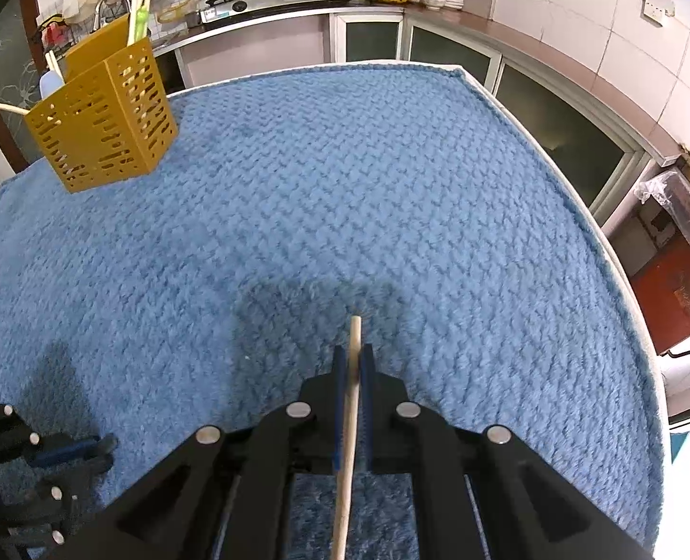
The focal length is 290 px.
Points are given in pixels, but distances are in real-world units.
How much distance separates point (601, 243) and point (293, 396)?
0.269m

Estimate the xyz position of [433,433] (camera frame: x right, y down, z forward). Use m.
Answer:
(0.024, 0.042, 0.069)

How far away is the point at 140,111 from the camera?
188 millimetres

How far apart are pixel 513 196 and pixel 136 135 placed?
33.3 centimetres

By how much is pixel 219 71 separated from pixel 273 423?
1.220m

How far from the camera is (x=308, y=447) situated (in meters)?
0.068

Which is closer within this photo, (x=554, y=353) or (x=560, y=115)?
(x=554, y=353)

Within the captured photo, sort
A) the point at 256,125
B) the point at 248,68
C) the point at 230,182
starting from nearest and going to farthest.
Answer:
1. the point at 230,182
2. the point at 256,125
3. the point at 248,68

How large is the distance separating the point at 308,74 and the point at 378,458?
425mm

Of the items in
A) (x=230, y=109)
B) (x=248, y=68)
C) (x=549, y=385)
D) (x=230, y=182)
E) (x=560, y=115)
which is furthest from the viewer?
(x=248, y=68)

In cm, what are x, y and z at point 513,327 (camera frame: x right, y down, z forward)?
(9.9, 2.9, 15.1)

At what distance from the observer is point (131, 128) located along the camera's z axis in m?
0.183

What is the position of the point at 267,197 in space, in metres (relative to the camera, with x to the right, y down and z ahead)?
(-0.056, -0.060, 0.203)

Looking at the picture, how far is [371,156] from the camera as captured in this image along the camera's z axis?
226 mm

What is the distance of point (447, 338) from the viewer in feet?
0.492

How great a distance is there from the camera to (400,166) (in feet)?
0.722

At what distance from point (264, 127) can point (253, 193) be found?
0.100 metres

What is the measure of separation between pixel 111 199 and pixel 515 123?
0.459 m

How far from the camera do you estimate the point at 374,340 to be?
0.150 meters

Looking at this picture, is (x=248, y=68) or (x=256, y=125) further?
(x=248, y=68)

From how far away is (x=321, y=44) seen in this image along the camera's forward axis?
910mm

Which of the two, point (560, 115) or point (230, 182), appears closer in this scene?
point (230, 182)

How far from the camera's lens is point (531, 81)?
0.549 metres
